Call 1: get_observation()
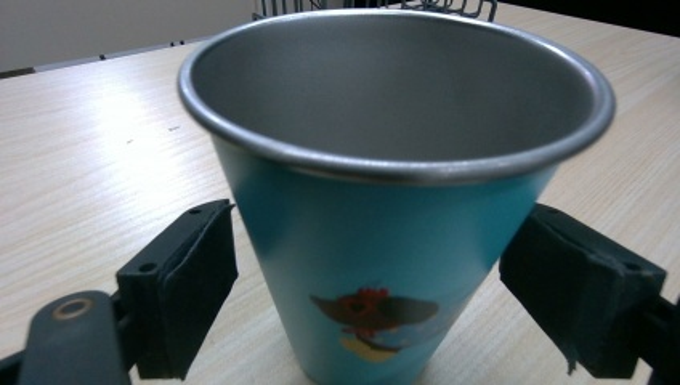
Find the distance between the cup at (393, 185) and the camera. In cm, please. 4.7 centimetres
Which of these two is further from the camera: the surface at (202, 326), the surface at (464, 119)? the surface at (464, 119)
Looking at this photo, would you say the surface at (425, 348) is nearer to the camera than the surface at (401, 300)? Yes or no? no
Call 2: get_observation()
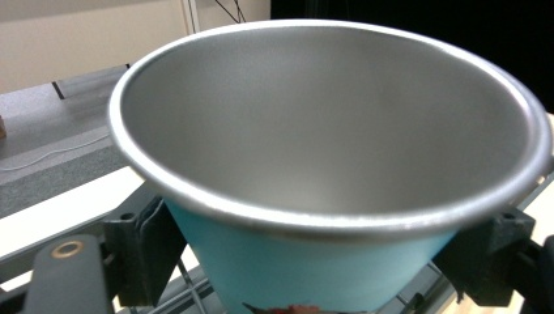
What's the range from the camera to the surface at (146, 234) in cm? 6.9 centimetres
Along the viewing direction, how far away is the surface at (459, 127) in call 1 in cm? 11.1 centimetres
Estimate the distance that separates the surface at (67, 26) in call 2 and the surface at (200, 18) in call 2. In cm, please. 58.6 centimetres
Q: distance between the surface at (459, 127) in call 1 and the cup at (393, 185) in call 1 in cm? 7.3 centimetres
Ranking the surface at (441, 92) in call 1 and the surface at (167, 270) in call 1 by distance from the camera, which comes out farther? the surface at (441, 92) in call 1
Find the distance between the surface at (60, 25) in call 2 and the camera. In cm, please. 112.1 centimetres
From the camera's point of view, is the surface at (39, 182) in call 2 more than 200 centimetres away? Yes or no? no
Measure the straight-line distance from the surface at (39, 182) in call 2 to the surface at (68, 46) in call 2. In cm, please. 59.4 centimetres
